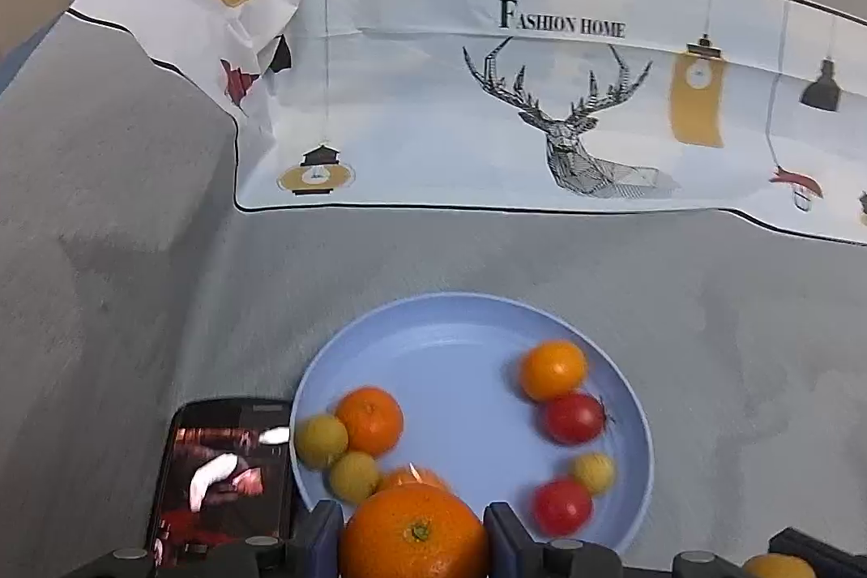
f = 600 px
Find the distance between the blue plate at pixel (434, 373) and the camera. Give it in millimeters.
362 millimeters
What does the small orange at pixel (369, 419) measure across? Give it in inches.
1.2 inches
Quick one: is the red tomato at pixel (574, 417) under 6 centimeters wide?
Yes
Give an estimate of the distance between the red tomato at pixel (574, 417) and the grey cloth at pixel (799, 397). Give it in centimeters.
19.6 centimeters
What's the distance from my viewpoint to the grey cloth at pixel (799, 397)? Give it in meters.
0.377 meters
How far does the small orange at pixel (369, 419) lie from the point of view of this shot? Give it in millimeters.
313 millimeters
